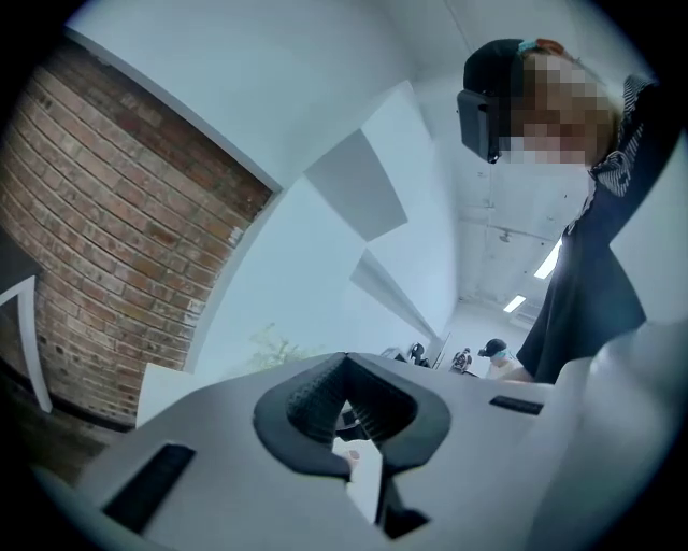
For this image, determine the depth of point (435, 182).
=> Roughly 122.2 centimeters from the viewpoint.
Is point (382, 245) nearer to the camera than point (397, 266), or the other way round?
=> It looks like point (382, 245) is nearer.
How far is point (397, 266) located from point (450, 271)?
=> Somewhere around 206.6 centimeters.
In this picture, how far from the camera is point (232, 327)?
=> 41.6 centimeters from the camera.
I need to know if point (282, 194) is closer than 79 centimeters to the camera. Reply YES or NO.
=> YES
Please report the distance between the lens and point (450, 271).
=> 250.5 centimeters from the camera.
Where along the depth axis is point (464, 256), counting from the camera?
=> Looks like 287.9 centimeters.
